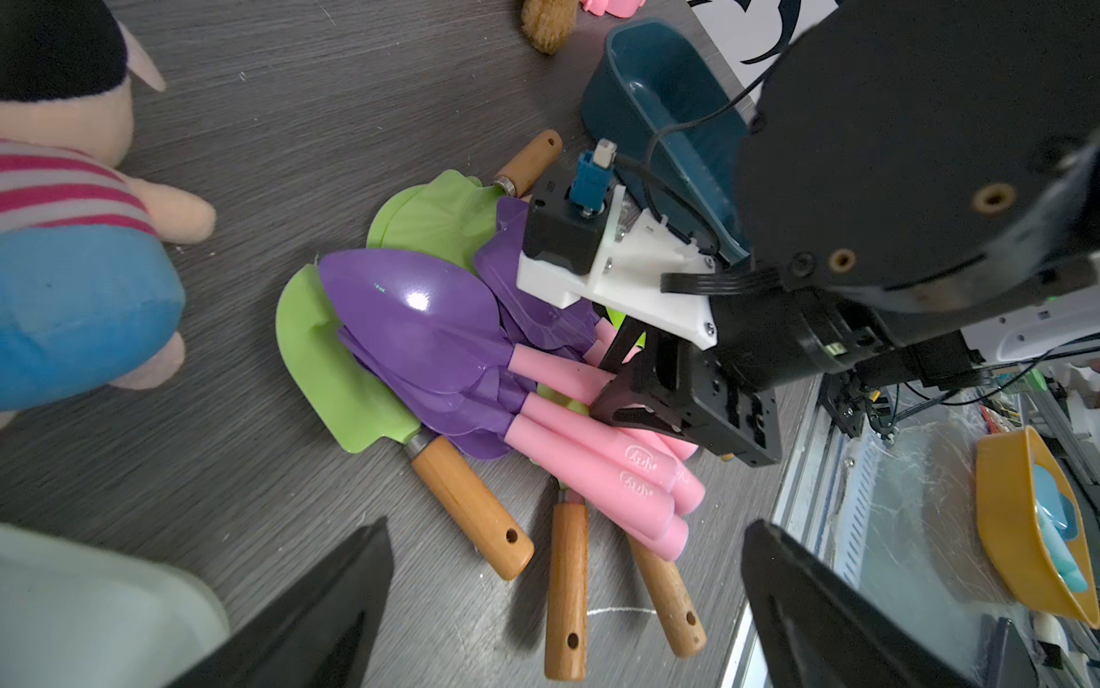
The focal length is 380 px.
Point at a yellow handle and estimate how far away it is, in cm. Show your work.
Position in the image: (441, 466)
Edge pixels: (425, 448), (523, 568)
Apparent size = √((523 - 425)² + (568 - 448)²) = 155 px
Real size ≈ 7.7 cm
Distance from the camera = focal length · real size / apparent size = 380 · 7.7 / 155 = 18.9 cm
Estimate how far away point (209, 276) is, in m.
0.194
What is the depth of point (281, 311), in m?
0.190
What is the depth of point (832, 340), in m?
0.142
